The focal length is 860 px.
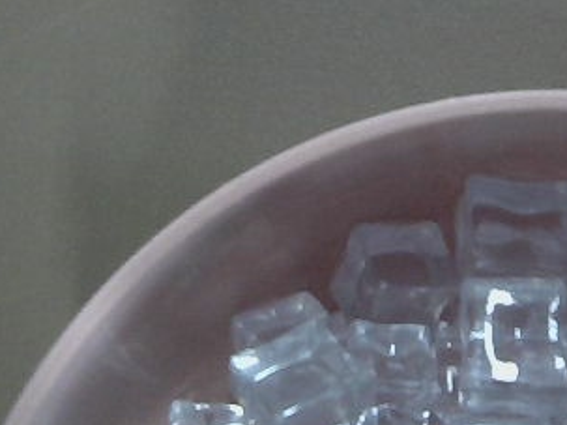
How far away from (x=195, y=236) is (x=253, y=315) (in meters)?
0.056

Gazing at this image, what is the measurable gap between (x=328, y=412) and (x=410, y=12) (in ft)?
0.380

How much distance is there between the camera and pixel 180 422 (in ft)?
0.649

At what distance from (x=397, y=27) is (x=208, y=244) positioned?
11.4 cm

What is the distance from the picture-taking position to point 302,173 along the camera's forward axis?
0.483 ft

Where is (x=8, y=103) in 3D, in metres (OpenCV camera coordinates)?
(-0.078, -0.031, 0.249)

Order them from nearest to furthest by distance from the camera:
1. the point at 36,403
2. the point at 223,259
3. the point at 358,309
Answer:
the point at 36,403
the point at 223,259
the point at 358,309

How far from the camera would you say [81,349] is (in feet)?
0.482

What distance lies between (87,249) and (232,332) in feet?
0.225

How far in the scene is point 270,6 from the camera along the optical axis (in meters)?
0.244

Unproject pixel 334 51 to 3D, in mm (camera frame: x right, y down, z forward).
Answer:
(14, -46, 242)

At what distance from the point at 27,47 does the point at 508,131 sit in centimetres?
15.2

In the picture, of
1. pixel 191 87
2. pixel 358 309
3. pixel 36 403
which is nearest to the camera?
pixel 36 403

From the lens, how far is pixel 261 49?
0.800 feet

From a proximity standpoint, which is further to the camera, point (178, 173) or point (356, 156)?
point (178, 173)

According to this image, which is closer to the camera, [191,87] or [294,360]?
[294,360]

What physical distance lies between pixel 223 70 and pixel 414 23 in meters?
0.056

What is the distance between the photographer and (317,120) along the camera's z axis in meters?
0.243

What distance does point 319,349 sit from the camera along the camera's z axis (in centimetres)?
19.1

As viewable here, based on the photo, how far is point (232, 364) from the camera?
0.608ft

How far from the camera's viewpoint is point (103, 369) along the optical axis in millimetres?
160

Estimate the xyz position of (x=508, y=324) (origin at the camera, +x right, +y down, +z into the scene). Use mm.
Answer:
(47, 23, 182)

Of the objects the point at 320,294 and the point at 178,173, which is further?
the point at 178,173
